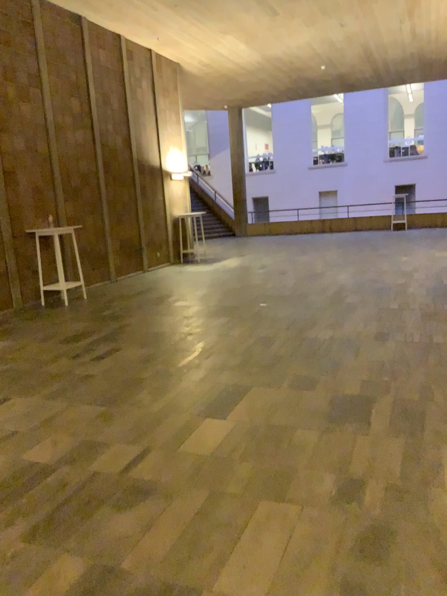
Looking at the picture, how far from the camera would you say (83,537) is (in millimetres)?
2176

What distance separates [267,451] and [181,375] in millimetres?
1473

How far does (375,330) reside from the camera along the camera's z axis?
16.0 feet

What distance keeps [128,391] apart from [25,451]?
980 millimetres

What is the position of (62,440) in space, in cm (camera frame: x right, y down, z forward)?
(-100, 93, 313)

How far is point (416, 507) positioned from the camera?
2227mm

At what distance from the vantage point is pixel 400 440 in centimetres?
283

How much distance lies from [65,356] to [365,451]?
319 cm

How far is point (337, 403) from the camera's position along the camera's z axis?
3.38m

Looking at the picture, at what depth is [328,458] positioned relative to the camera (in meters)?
2.69

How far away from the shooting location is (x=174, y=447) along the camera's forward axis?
115 inches

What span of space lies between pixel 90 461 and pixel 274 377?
162 centimetres

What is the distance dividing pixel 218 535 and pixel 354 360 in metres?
2.36

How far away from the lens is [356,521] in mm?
2164

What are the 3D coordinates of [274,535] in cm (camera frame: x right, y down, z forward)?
(22, 103, 211)

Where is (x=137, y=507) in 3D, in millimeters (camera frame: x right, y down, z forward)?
(-404, 1026, 2367)

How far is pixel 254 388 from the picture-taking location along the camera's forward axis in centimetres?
372
